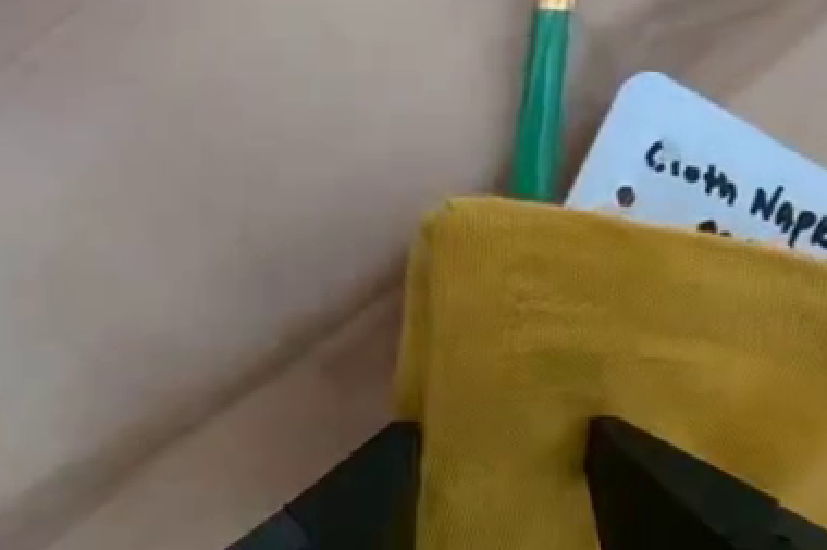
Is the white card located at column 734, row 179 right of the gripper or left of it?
Right for the white card located at column 734, row 179.
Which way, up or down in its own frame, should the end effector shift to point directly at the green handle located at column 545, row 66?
It's up.
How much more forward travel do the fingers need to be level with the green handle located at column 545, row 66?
I'd say 1.1 cm.
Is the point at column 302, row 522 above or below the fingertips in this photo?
The point at column 302, row 522 appears below the fingertips in the photo.
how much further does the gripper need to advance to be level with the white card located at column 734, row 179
Approx. 0.7 cm.
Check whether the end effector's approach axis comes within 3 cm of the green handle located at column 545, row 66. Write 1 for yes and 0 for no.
0
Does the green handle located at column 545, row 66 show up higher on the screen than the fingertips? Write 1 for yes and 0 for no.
1.
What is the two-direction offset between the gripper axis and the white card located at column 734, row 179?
You'd move 3.4 cm to the right and 4.1 cm up.
